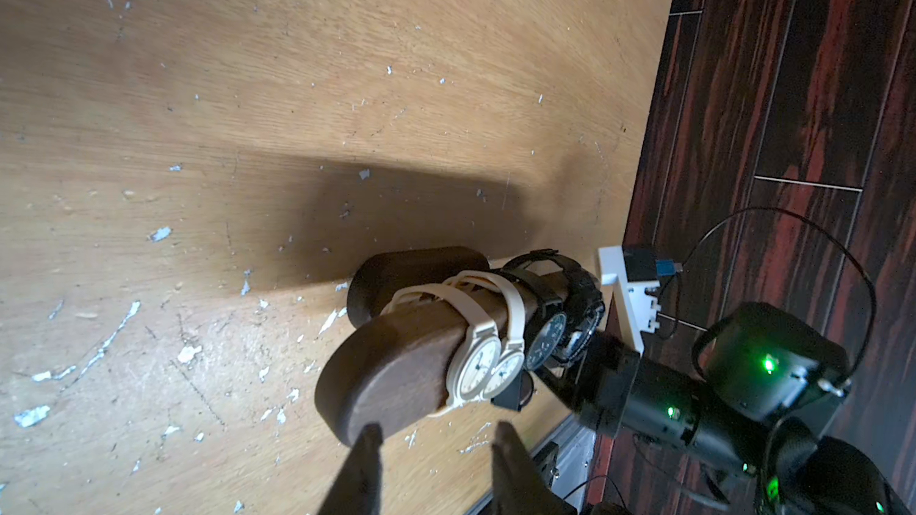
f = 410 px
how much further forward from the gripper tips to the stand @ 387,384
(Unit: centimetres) About 4.8 centimetres.
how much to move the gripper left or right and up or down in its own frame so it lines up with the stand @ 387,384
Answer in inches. Left 0.6 inches and down 1.4 inches.
